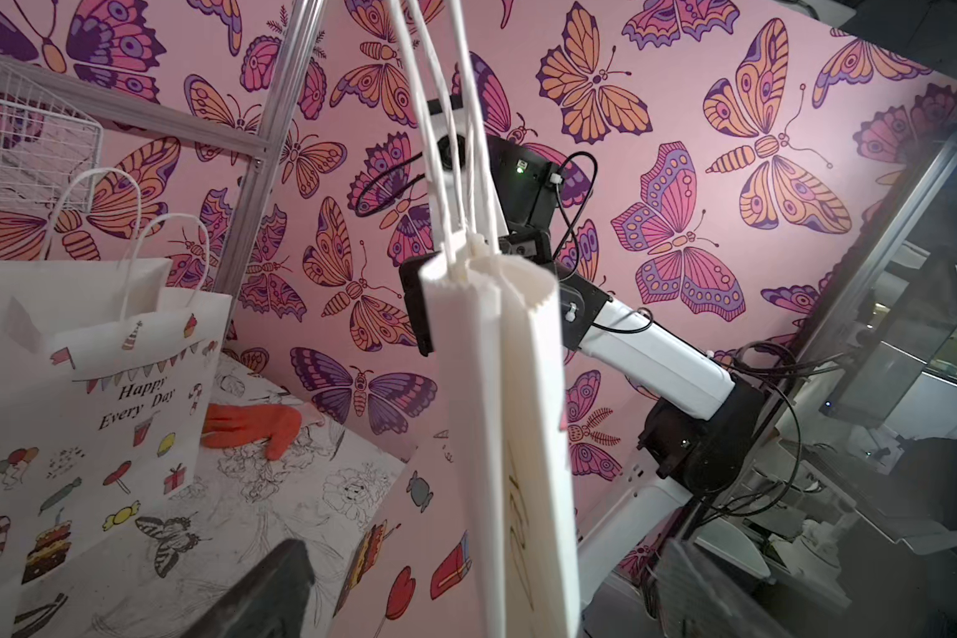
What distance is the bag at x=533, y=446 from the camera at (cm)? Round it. 6 cm.
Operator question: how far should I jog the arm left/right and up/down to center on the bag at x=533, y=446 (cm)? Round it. 1 cm to the right, 4 cm up.
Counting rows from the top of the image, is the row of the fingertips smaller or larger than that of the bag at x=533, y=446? Larger.
